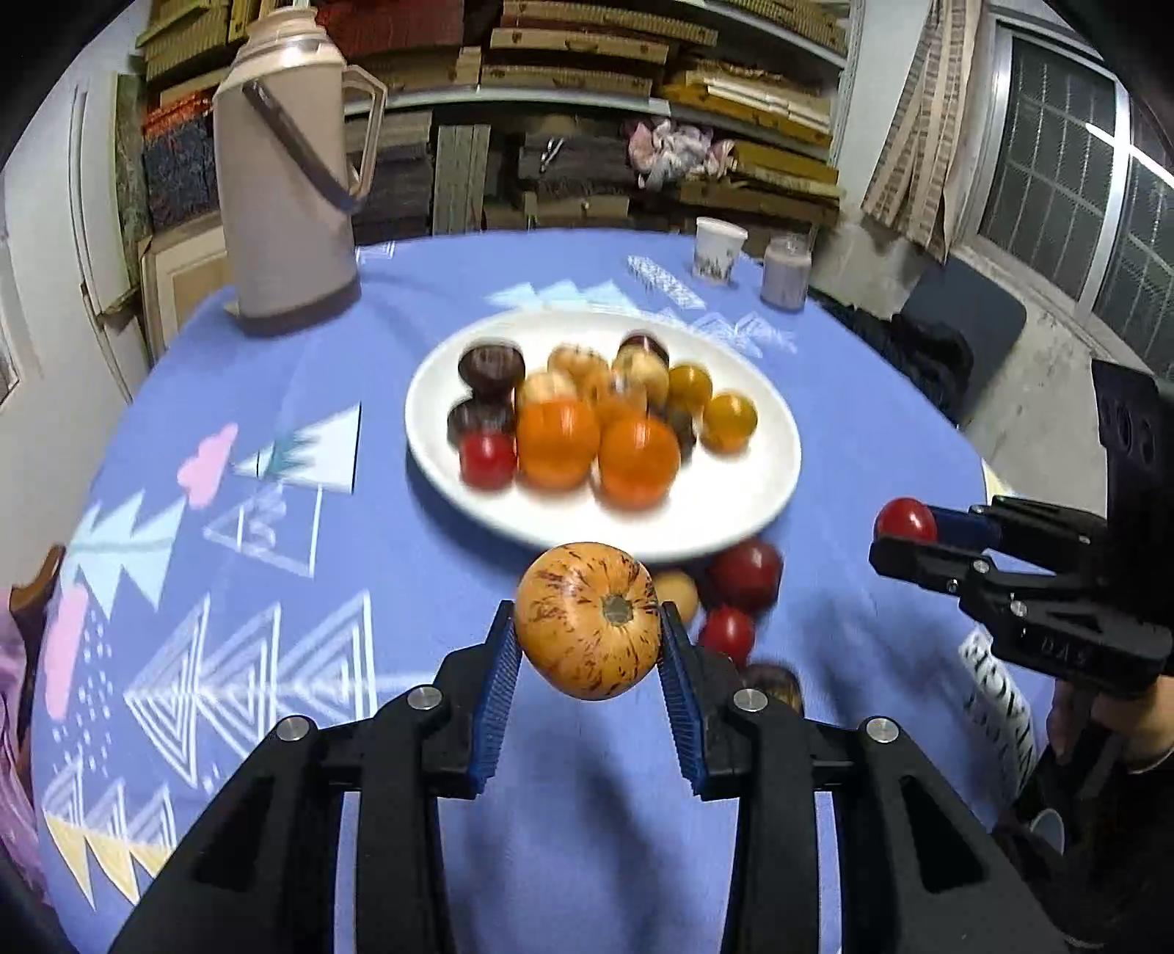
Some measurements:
Judged by distance to the camera, the paper cup seen at (719, 240) versus the white plate seen at (719, 501) is farther.
The position of the paper cup seen at (719, 240), relative to the small red tomato seen at (486, 452) in the camera's left/right, up/down and forward/back directions, is 0.229 m to the right, 0.322 m up and 0.277 m forward.
For the paper cup seen at (719, 240) versus the white plate seen at (719, 501) in the camera frame, the vertical direction is up.
To place the white plate seen at (719, 501) at the small red tomato seen at (486, 452), the robot would have to move it horizontally to the left in the image.
